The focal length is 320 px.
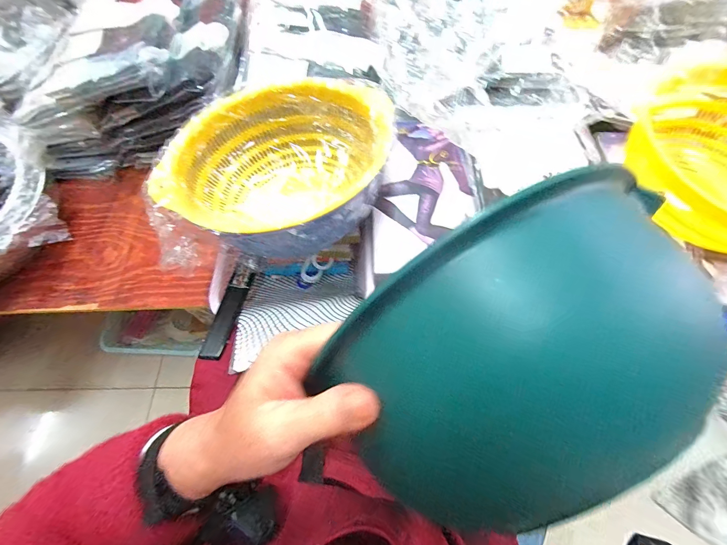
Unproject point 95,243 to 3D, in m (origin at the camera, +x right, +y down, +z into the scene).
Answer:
(-0.483, -0.053, 0.572)

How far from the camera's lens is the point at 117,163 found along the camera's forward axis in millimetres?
601

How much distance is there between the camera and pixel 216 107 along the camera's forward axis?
1.477ft

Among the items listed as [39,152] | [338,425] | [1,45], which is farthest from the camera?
[1,45]

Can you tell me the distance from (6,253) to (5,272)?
0.311ft

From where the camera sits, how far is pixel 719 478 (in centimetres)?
20.5

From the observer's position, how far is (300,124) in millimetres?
501

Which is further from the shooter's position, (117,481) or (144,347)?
(144,347)

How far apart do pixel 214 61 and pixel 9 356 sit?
1.149 meters

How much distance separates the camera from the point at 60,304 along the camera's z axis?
51.2 centimetres

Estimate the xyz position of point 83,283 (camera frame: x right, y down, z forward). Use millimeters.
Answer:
(-468, 19, 531)

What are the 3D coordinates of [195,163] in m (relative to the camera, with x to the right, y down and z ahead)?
(-0.233, -0.152, 0.440)

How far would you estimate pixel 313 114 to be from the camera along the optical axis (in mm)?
486

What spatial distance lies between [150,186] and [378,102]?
0.966 ft

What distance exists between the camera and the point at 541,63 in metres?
0.492

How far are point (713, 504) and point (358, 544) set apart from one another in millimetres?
235

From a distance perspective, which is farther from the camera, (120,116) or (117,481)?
(120,116)

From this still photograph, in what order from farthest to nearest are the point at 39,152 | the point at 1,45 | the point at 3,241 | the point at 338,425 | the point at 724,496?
1. the point at 1,45
2. the point at 39,152
3. the point at 3,241
4. the point at 724,496
5. the point at 338,425

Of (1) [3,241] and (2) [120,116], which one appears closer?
(1) [3,241]

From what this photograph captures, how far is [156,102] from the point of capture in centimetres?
49.4

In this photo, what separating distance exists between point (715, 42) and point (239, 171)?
33.13 inches

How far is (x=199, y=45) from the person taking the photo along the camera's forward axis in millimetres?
529

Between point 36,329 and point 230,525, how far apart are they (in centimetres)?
122.4
